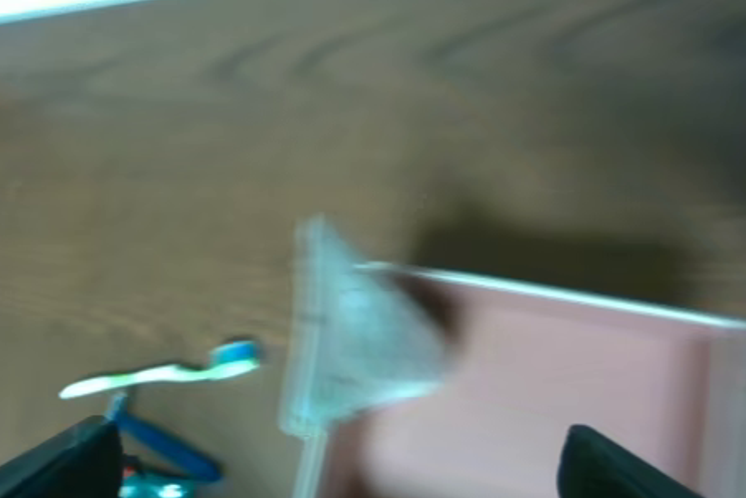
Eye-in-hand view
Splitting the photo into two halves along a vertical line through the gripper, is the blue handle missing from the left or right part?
right
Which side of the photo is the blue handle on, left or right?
left
